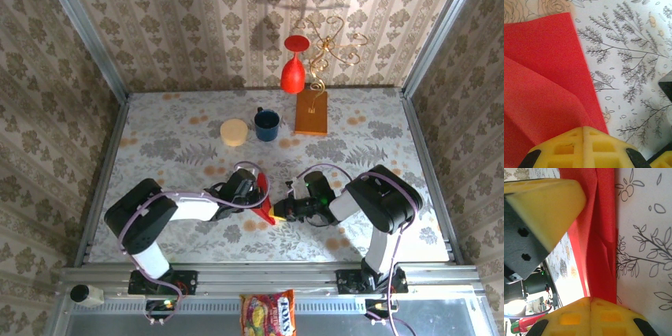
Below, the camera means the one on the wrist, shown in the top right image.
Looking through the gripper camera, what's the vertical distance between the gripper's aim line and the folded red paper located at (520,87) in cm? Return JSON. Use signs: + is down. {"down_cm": -3.3}
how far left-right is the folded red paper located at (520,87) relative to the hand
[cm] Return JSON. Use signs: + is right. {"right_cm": -3.9}
